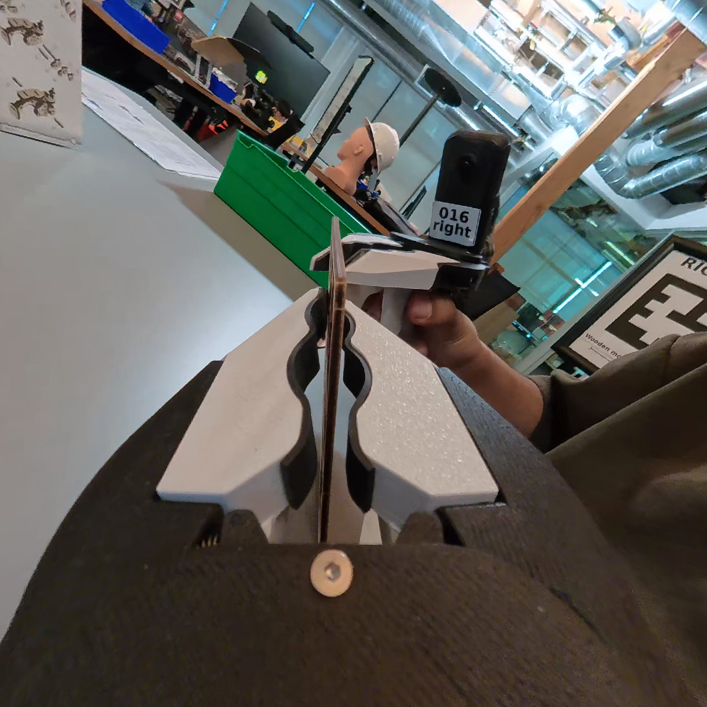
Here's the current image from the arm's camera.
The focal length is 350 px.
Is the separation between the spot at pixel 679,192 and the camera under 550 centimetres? yes
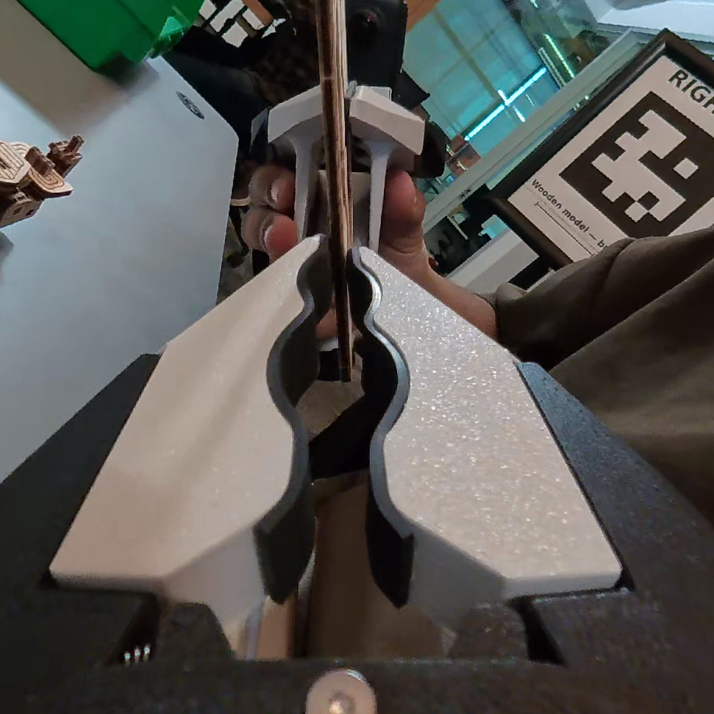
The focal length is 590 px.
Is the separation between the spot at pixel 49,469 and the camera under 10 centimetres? yes
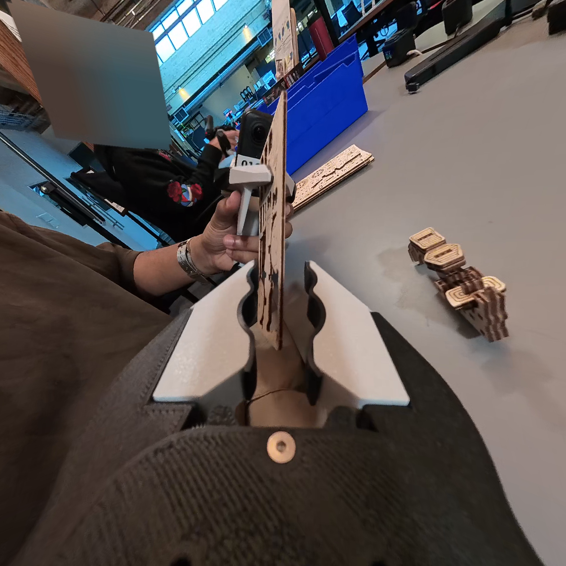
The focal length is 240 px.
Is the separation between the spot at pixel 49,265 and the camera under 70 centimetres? yes
